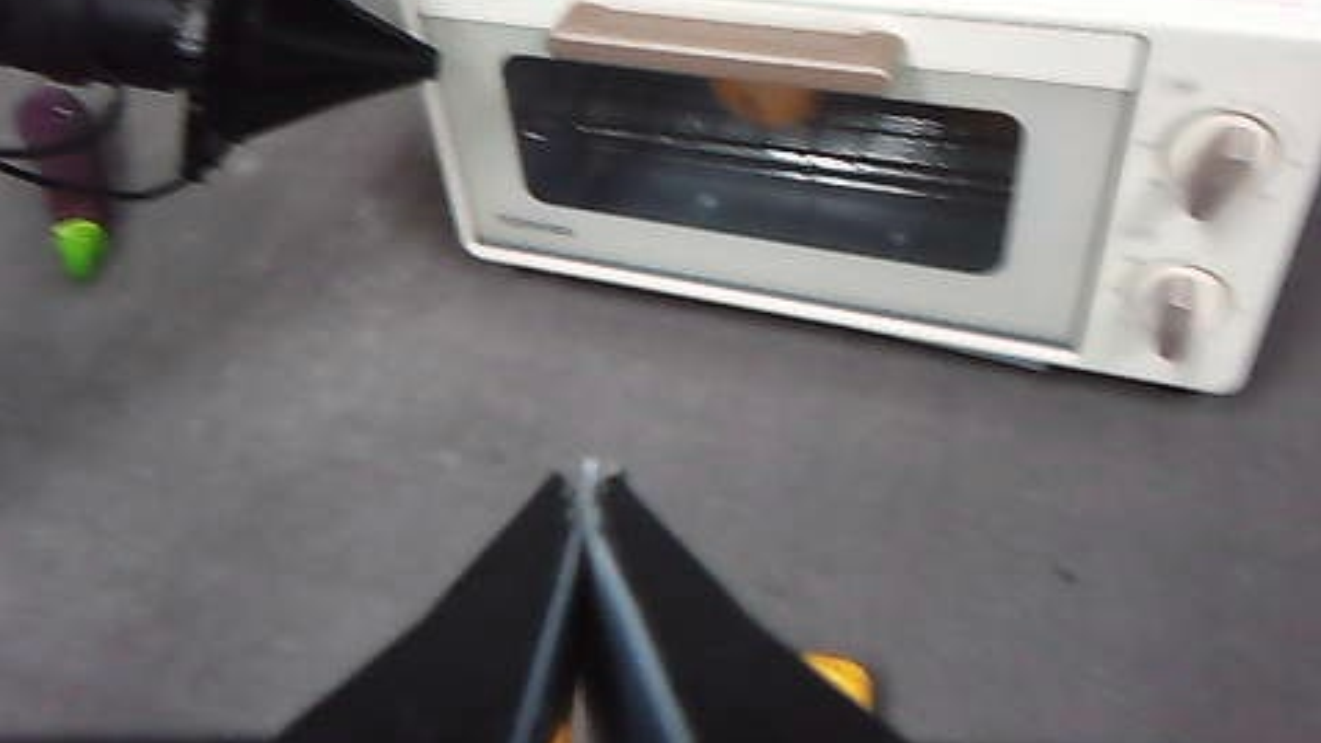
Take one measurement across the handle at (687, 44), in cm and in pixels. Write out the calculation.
True span ≈ 13.1 cm
Edges: (552, 32), (898, 64)
Span in the image = √((898 − 552)² + (64 − 32)²) = 347 px
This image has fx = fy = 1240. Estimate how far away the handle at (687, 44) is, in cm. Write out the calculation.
Depth = focal length × true span / span in the image = 1240 × 13.1 / 347 = 46.8 cm
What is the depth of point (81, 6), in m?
0.449
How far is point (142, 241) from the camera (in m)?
0.714
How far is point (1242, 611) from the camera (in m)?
0.480
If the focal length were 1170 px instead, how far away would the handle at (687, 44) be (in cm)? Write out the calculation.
Depth = focal length × true span / span in the image = 1170 × 13.1 / 347 = 44.2 cm
